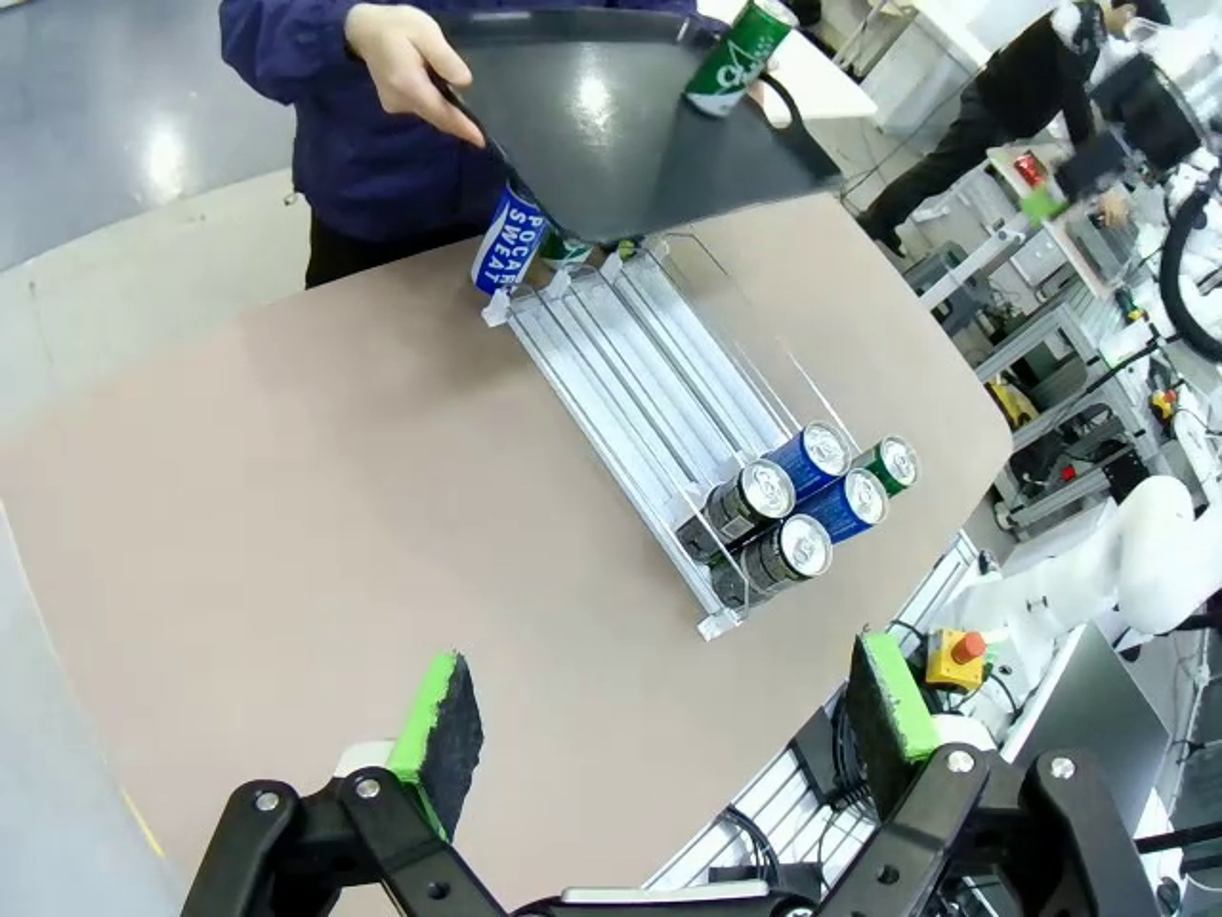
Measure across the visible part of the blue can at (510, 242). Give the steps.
Actual size ≈ 4.7 cm
Edge pixels: (487, 233), (533, 252)
Apparent size = √((533 − 487)² + (252 − 233)²) = 50 px
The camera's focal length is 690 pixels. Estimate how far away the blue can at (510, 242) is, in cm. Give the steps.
Distance = focal length × actual size / apparent size = 690 × 4.7 / 50 = 64.9 cm
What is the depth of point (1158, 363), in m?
1.922
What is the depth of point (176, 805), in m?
0.380
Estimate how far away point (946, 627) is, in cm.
94.9
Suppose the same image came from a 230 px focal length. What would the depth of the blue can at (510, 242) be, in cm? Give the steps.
Distance = focal length × actual size / apparent size = 230 × 4.7 / 50 = 21.6 cm
